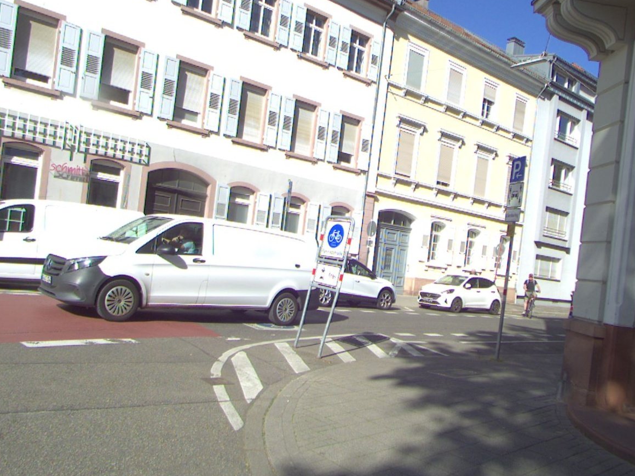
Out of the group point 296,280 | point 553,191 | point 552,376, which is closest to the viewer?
point 552,376

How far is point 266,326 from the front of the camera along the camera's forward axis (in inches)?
424

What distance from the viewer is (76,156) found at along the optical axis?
16.6 meters

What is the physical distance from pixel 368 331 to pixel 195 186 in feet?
36.1

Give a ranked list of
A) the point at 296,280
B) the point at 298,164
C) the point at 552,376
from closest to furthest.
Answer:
the point at 552,376
the point at 296,280
the point at 298,164

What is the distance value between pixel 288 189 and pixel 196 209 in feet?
12.6

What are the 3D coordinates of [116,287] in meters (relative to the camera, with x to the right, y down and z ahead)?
(-3.20, 0.77, 8.67)

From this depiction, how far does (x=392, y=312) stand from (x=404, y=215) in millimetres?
9103

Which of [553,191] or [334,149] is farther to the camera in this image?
[553,191]

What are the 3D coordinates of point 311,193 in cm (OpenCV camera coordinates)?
(-21, -169, 2180)

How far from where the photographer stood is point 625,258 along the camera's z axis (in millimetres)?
5309

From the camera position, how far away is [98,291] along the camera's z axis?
28.0 feet

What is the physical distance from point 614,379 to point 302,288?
22.3ft

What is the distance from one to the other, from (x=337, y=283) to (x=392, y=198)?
16.6m

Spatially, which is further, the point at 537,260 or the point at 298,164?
the point at 537,260

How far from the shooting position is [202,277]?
9.69 metres

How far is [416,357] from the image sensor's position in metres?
9.56

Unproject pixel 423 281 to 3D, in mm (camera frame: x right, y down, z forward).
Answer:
(5104, 2015, 25796)

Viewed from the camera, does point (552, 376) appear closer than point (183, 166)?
Yes

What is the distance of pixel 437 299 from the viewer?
20.3m

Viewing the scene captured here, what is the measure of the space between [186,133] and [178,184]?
3850 millimetres

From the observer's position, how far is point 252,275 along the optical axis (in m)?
10.4

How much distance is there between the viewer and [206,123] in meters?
19.0
